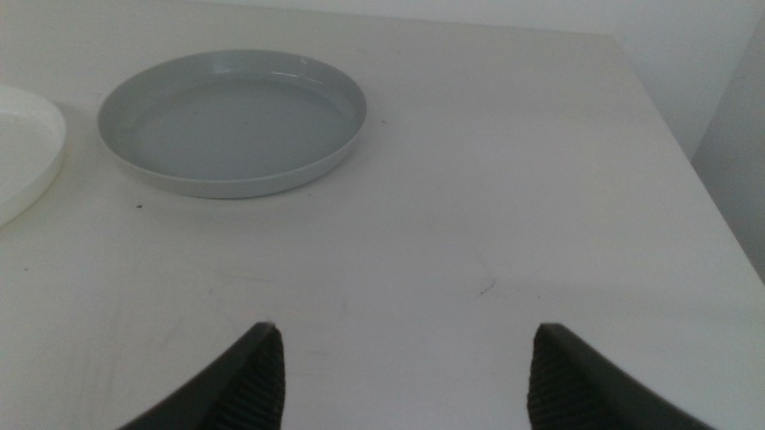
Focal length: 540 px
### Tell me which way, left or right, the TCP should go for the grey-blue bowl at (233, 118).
left

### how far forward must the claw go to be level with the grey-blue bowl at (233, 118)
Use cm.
31.2 centimeters

